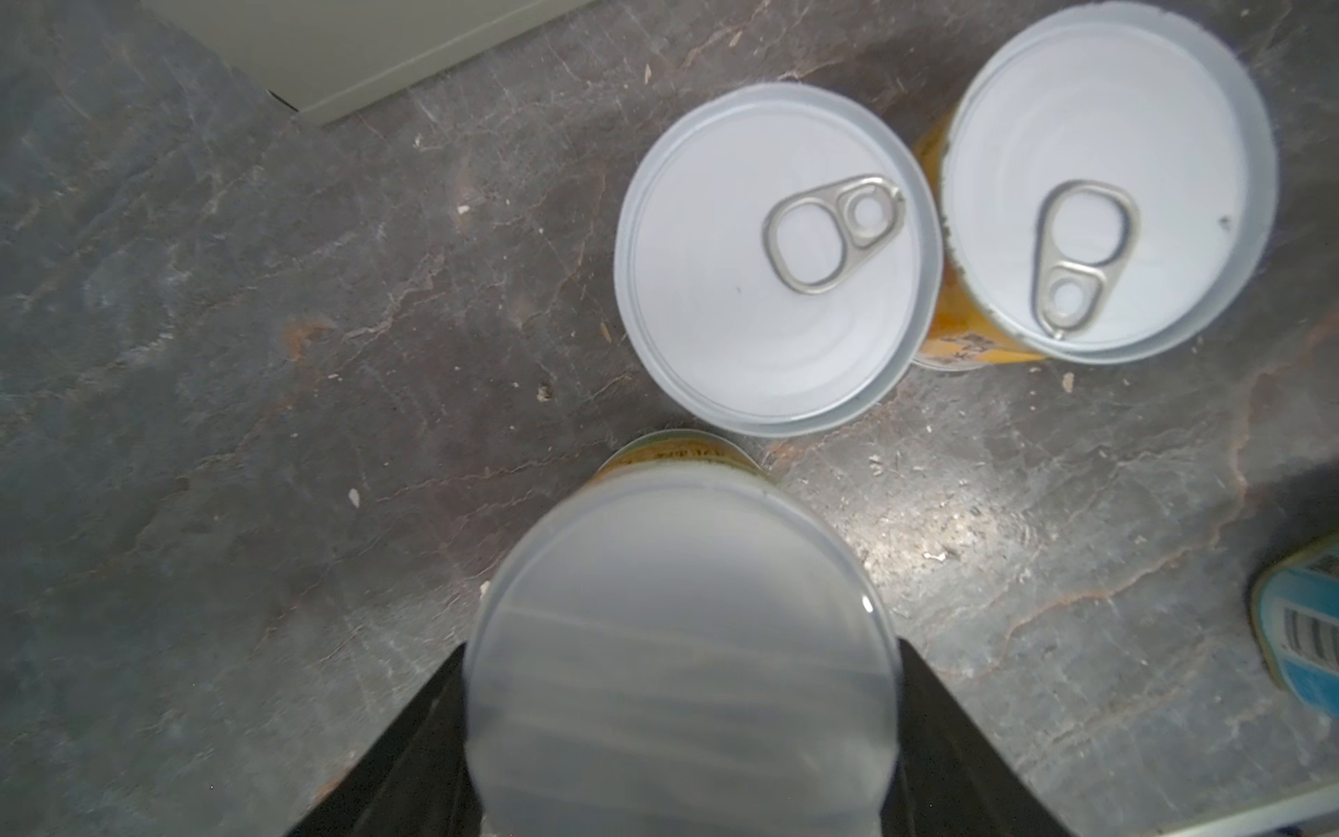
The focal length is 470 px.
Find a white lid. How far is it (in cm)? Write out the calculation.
Location: (769, 358)
Edge pixels: (619, 219), (934, 299)
Apparent size = sqrt((934 - 619)^2 + (299 - 219)^2) = 325 px
Real size ≈ 7.5 cm
Distance from the camera = focal length * real size / apparent size = 470 * 7.5 / 325 = 10.8 cm
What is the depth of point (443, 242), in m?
0.170
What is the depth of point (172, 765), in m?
0.180
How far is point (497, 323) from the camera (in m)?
0.171
